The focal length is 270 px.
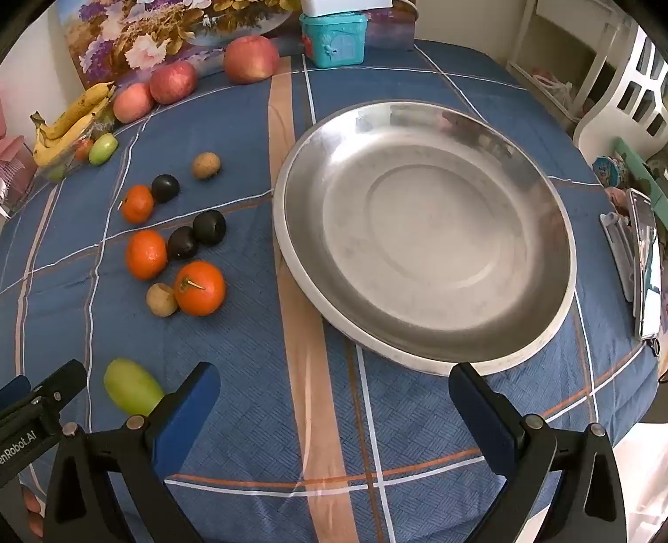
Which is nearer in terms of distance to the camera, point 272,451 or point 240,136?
point 272,451

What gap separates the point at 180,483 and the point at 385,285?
203 millimetres

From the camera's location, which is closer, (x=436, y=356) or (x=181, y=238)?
(x=436, y=356)

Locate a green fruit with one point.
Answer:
(132, 387)

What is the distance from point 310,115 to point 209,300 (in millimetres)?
199

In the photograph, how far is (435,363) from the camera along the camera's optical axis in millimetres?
123

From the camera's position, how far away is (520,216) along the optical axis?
0.628 feet

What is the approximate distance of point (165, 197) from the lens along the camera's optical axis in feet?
0.68

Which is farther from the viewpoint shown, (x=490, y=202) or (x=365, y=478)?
(x=490, y=202)

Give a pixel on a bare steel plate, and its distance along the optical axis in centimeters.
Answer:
[427, 231], 19.0 centimeters

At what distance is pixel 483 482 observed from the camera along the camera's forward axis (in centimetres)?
11.5

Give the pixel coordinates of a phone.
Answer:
(645, 266)

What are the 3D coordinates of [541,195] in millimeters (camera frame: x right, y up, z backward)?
(179, 69, -176)

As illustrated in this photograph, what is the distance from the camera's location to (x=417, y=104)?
206mm

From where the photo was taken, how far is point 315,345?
160 millimetres

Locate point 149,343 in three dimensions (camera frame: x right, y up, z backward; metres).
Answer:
(-0.139, -0.052, -0.162)

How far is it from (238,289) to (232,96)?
258mm

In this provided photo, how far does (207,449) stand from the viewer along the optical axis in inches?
5.20

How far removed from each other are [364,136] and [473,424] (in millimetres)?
223

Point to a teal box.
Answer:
(333, 38)

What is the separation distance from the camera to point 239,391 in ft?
0.49
